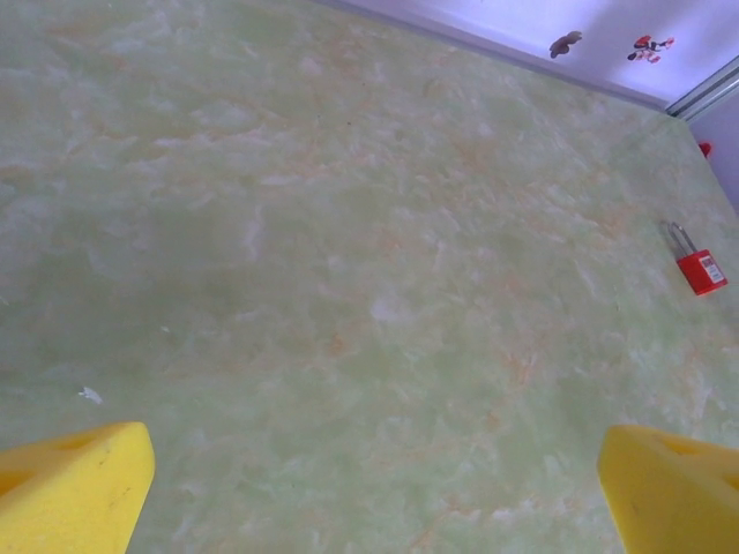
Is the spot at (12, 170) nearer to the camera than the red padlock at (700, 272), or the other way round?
spot at (12, 170)

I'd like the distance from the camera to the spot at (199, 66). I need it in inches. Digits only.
12.9

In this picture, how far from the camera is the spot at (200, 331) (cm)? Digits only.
25.1

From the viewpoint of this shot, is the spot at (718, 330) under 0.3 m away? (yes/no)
No

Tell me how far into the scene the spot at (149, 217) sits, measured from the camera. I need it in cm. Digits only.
26.4

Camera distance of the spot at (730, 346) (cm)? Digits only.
49.3

